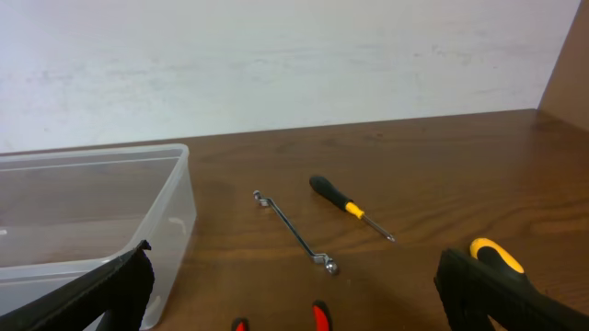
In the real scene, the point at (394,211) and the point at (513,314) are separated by three hundred twenty-six millimetres, point to point.
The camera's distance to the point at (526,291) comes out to sixty-nine millimetres.
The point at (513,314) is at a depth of sixty-five millimetres.
